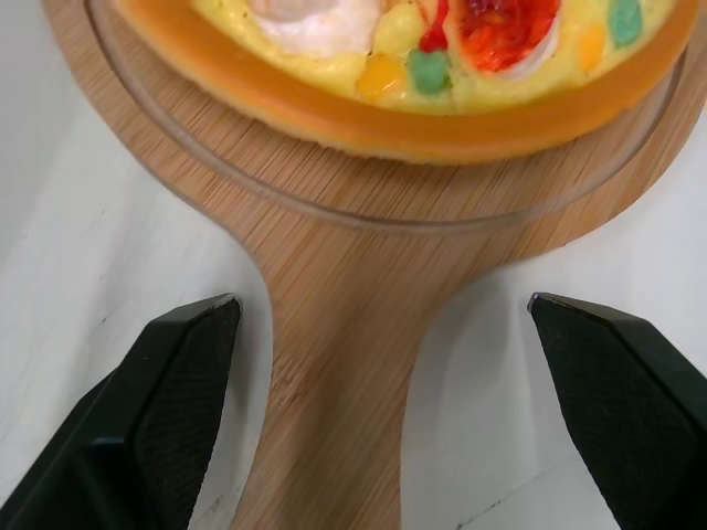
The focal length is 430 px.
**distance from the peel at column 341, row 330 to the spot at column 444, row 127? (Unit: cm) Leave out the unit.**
5.0

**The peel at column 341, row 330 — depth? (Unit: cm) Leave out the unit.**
9.8

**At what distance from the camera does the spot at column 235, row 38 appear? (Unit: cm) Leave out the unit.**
9.2

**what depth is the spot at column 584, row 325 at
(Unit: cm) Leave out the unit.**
8.1

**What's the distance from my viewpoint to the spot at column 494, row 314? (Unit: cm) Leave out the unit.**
11.1

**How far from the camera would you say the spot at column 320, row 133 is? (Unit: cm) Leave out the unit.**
9.0

